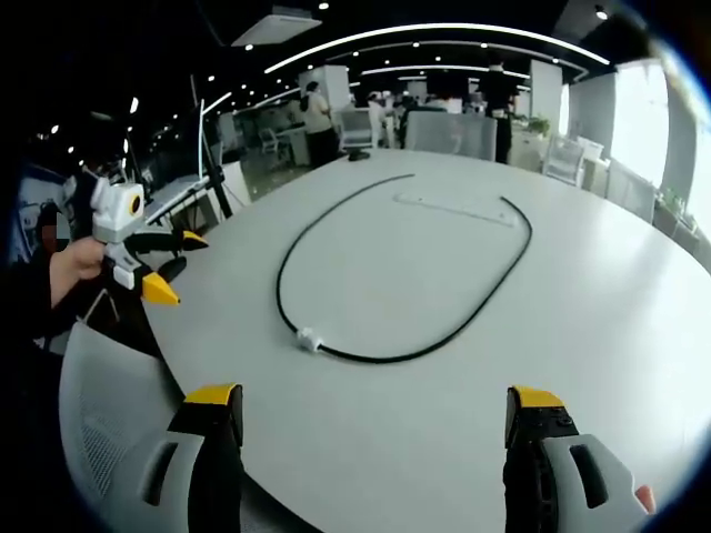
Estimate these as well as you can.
Question: Check whether the distance from the camera to the surface at 314,113 exceeds 1400 mm.
1) No
2) Yes
Answer: 2)

Question: Find the depth of the surface at 418,116.
1) 967 mm
2) 6546 mm
3) 1829 mm
4) 3460 mm
Answer: 1)

Question: how far is the surface at 214,110 from the surface at 338,221 in real life
1) 2760 mm
2) 5457 mm
Answer: 2)

Question: For this image, determine the depth of the surface at 522,304.
1) 967 mm
2) 276 mm
3) 516 mm
4) 147 mm
Answer: 2)

Question: Out of the surface at 338,221 and the surface at 214,110, which one is the farther away?
1) the surface at 214,110
2) the surface at 338,221
Answer: 1)

Question: How far do you reckon the surface at 418,116 is from the surface at 271,220?
1) 2034 mm
2) 930 mm
Answer: 2)

